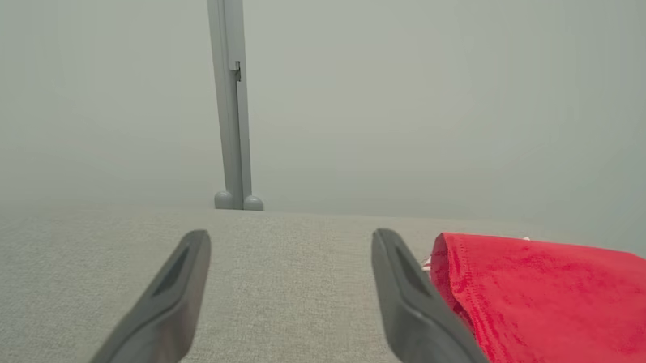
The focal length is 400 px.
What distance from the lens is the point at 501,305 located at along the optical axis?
0.887 feet

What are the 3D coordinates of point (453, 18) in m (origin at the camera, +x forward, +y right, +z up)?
(0.670, 0.203, 0.258)

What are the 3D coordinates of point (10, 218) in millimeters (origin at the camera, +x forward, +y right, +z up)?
(457, -390, -45)

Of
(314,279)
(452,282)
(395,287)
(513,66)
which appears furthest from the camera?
(513,66)

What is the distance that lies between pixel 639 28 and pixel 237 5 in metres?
0.64

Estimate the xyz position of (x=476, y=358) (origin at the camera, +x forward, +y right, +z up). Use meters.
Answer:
(0.070, 0.026, -0.030)

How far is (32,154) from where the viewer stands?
79.6 cm

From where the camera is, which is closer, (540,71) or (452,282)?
(452,282)

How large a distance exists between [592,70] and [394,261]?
0.76 meters

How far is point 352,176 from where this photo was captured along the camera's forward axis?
79.0 cm

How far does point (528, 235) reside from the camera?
485 millimetres

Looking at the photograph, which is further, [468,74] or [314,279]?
[468,74]

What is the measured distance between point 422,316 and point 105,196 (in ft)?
2.96

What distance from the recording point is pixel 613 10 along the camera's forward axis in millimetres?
658

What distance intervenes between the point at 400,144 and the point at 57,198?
2.431 feet

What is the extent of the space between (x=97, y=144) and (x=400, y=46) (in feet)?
2.02

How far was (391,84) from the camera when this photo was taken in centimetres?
71.5

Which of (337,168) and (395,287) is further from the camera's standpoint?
(337,168)

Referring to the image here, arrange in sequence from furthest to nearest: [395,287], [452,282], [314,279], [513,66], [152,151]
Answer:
1. [152,151]
2. [513,66]
3. [314,279]
4. [452,282]
5. [395,287]

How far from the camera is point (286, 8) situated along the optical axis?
670 mm

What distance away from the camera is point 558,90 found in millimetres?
711

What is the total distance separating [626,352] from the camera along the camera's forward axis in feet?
0.76

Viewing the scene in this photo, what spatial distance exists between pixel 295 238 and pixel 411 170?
402mm
